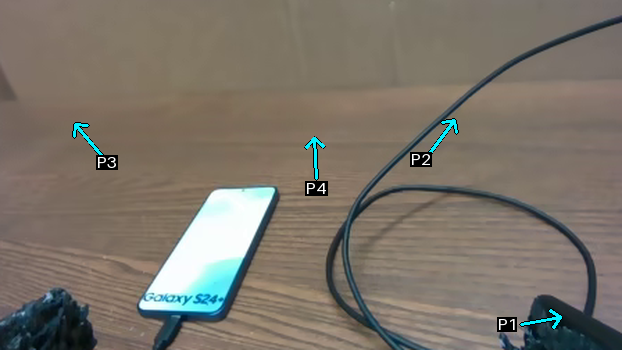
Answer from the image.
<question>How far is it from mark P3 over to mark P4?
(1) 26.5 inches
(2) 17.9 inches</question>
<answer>2</answer>
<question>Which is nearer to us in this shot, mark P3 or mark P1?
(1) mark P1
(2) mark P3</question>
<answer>1</answer>
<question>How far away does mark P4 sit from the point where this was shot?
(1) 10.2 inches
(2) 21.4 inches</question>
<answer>2</answer>
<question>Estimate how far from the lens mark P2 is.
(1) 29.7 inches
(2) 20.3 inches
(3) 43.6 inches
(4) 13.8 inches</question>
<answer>2</answer>
